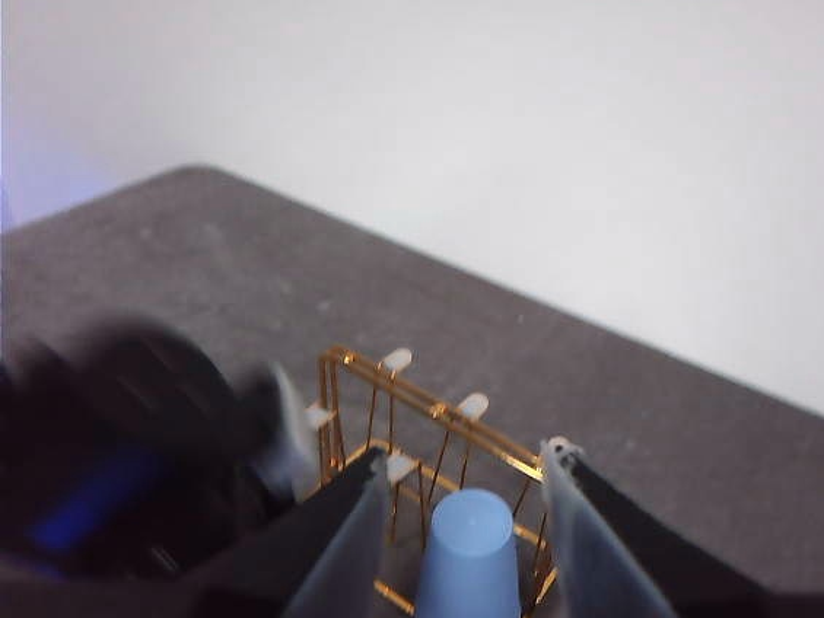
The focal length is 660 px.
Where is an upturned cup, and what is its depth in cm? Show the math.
Location: (468, 570)
Endpoints: (420, 571), (518, 565)
Apparent size = √((518 - 420)² + (571 - 565)²) = 98 px
True size ≈ 7.0 cm
Depth = focal length · true size / apparent size = 660 · 7.0 / 98 = 47.1 cm
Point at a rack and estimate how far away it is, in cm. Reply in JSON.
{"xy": [436, 413], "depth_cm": 48.7}
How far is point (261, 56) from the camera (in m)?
0.893
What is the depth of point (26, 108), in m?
1.151
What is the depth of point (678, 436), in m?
0.744
